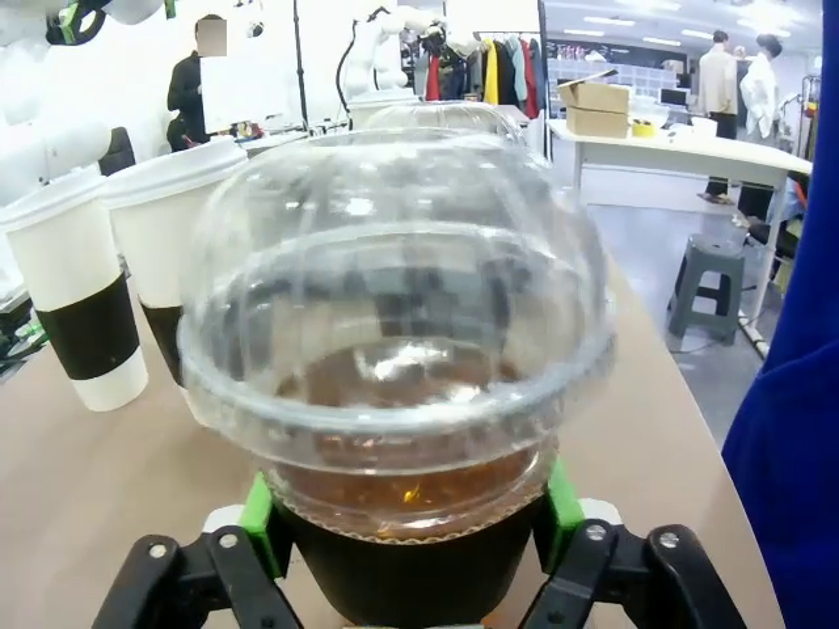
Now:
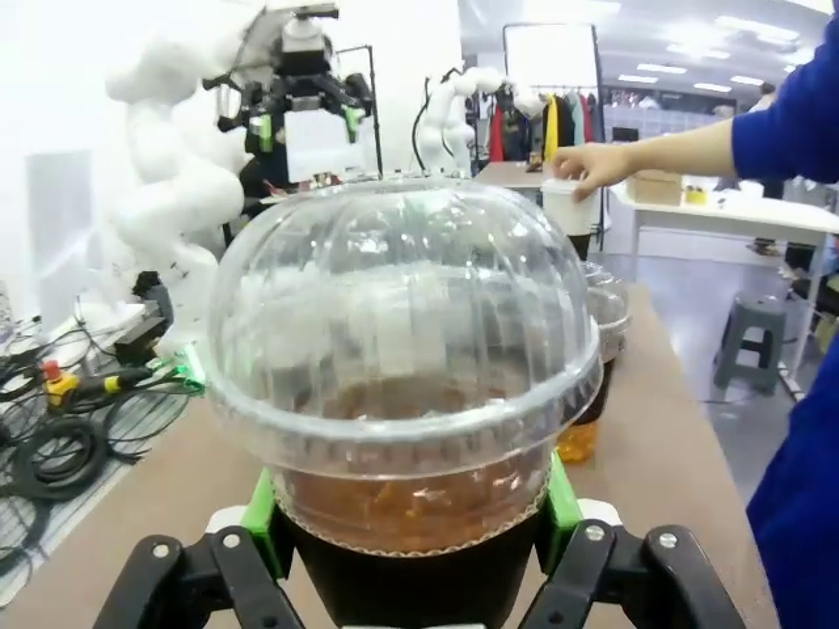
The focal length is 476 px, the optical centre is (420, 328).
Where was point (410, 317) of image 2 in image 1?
moved
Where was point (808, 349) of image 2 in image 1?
[768, 297]
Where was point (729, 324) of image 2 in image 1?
[683, 268]
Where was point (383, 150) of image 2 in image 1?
[308, 96]
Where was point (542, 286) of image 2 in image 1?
moved
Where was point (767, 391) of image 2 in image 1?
[726, 340]
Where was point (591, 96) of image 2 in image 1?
[533, 41]
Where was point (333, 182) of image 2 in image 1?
[255, 132]
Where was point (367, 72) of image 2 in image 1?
[290, 16]
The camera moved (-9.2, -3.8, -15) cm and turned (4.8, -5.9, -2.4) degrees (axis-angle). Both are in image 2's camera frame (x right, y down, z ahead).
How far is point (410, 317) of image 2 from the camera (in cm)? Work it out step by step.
Same point in image 1: it moved, so can't triangulate
Depth ≈ 8.5 cm
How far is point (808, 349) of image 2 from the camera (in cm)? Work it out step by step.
Same point in image 1: (768, 297)
Lens distortion: too large to triangulate
Depth ≈ 212.7 cm
